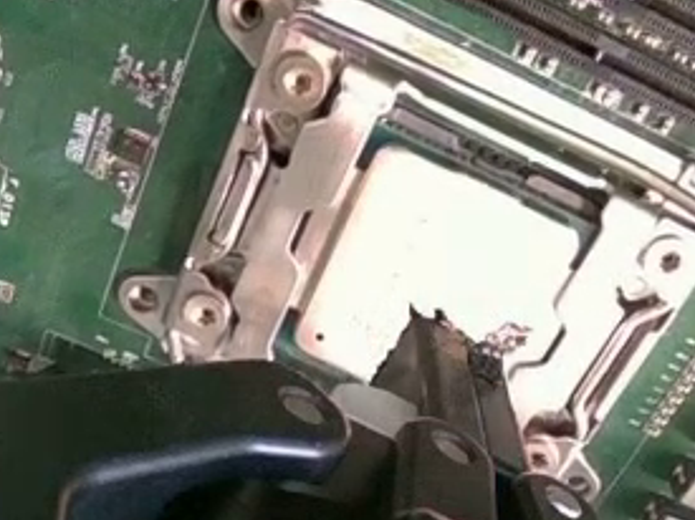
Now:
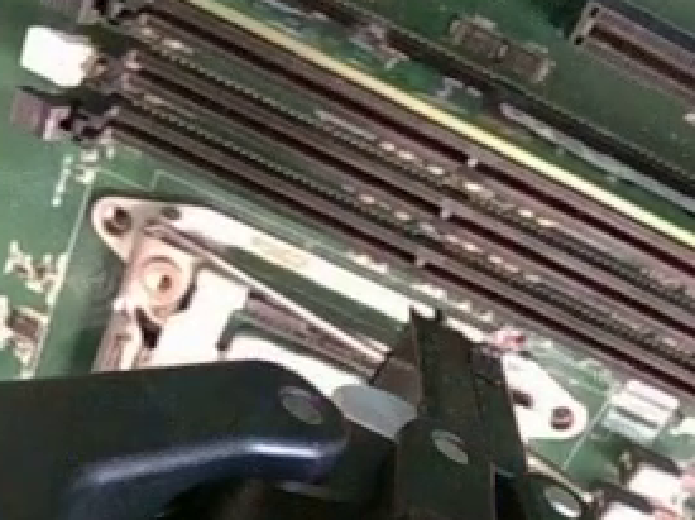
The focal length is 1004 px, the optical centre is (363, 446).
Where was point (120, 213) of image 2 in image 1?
[250, 4]
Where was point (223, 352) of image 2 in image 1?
[363, 171]
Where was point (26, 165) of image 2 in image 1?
out of view
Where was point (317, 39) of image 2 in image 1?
out of view
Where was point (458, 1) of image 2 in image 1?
out of view
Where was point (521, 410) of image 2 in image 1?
out of view
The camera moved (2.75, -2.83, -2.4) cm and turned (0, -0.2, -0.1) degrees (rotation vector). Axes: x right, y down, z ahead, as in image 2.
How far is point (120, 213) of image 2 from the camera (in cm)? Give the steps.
Same point in image 1: (250, 4)
Lens distortion: small
Without the rotation = (250, 4) rotated by (0, 0.2, 0.1) degrees = (254, 4)
Disparity in y = 4 - 213 = -209 px
Pixels from centre = 4 - 446 = -442 px
Depth = (focal length * move down - pixels from centre * move ahead) / disparity = (1004 * (-2.83) - (-442) * (-2.4)) / (-209) = (-2841.32 - 1060.8) / (-209) = -3902.12 / (-209) = 18.7 cm
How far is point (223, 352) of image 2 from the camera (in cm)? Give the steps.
Same point in image 1: (363, 171)
Lens distortion: small
Without the rotation = (363, 171) rotated by (0, 0.2, 0.1) degrees = (367, 171)
Disparity in y = 171 - 352 = -181 px
Pixels from centre = 171 - 446 = -275 px
Depth = (focal length * move down - pixels from centre * move ahead) / disparity = (1004 * (-2.83) - (-275) * (-2.4)) / (-181) = (-2841.32 - 660) / (-181) = -3501.32 / (-181) = 19.3 cm
